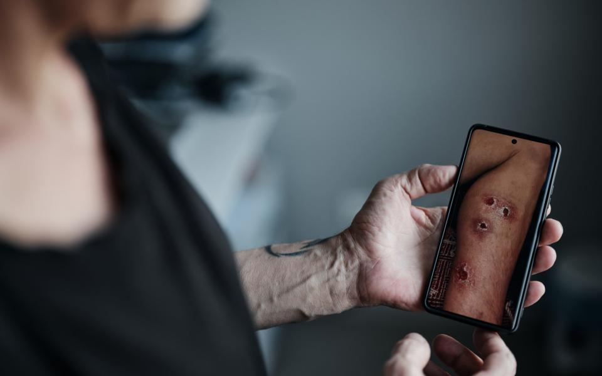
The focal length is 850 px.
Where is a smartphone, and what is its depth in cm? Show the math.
Position in the image: (493, 227)
Endpoints: (468, 323), (517, 133)
Apparent span = sqrt((517 - 468)^2 + (323 - 133)^2) = 196 px
True span: about 15.2 cm
Depth = focal length * true span / apparent span = 850 * 15.2 / 196 = 65.9 cm
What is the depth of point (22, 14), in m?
0.449
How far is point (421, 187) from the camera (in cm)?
67.8
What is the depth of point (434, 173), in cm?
67.4
